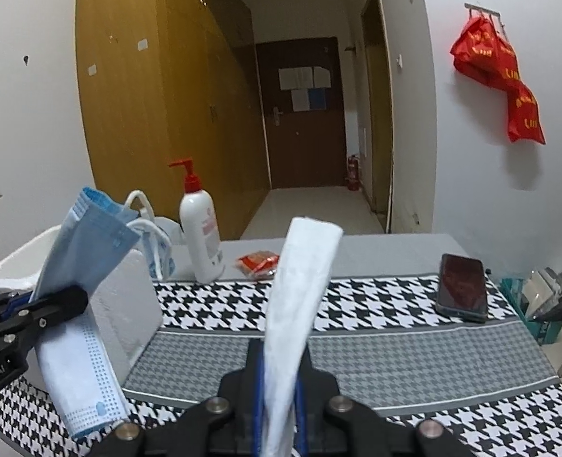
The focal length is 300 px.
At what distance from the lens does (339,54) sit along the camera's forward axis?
3.287 meters

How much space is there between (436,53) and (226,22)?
2063mm

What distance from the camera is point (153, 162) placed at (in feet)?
4.842

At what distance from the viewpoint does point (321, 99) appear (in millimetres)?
3549

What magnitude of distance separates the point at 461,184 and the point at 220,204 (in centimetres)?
160.5

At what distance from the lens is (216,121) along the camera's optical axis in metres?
2.101

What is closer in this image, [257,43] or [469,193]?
[469,193]

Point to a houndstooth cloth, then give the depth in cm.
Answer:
[421,358], 27.2 cm

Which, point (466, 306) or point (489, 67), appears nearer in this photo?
point (466, 306)

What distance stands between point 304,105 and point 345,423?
393.0cm

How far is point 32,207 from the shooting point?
41.71 inches

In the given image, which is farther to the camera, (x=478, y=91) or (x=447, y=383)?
(x=478, y=91)

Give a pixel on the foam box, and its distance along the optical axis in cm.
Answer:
[123, 310], 29.2 cm

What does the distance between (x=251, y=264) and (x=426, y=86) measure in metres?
1.264

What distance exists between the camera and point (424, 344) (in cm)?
29.1

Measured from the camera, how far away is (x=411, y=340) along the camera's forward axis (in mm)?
301

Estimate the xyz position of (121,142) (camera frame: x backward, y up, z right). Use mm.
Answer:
(-1442, 512, -881)

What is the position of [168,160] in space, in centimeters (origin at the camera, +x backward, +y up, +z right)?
(-146.1, 37.2, -58.8)

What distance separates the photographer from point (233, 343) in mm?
331

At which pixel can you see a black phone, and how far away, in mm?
[462, 288], 361 mm
